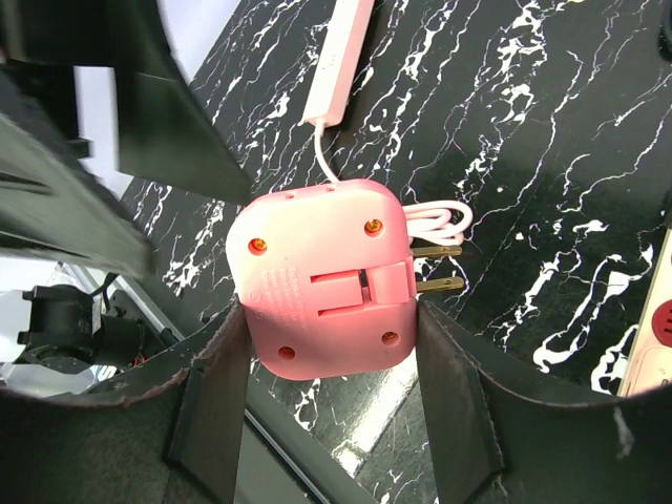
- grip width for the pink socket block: 5.5 centimetres
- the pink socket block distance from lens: 13.6 centimetres
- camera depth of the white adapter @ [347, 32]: 48.5 centimetres
